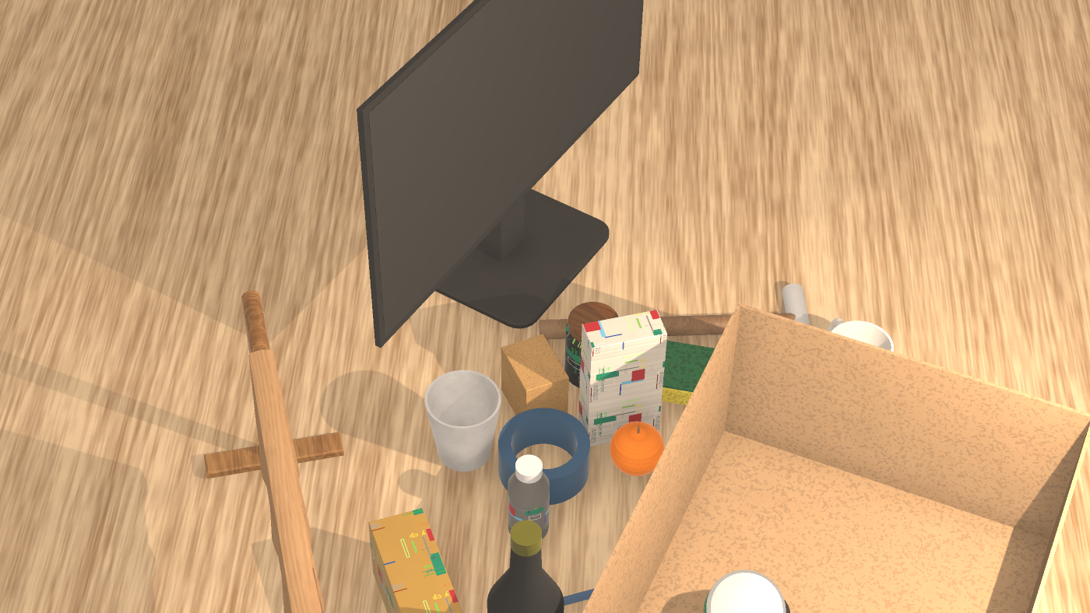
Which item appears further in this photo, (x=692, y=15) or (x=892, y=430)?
(x=692, y=15)

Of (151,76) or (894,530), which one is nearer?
(894,530)

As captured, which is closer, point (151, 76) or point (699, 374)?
point (699, 374)

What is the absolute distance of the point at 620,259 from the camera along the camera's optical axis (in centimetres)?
246.1

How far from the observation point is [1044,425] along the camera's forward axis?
203.9cm

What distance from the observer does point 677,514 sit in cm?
213.7

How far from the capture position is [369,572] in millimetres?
2123

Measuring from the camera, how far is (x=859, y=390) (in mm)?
2120

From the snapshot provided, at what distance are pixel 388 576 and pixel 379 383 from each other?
36.4cm

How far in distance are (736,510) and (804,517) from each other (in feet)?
0.25

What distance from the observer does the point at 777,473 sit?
2221 millimetres

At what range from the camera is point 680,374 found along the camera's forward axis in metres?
2.29

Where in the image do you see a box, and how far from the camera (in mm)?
[533, 376], 2219 mm

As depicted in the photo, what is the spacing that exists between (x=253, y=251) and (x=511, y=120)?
0.42 meters

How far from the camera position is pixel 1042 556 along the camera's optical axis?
7.037 feet

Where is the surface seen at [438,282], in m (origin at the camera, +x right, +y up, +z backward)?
(-0.127, 0.028, -2.281)

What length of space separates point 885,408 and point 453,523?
50.5 cm

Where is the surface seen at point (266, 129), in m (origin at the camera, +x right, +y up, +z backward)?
(-0.384, 0.244, -2.624)
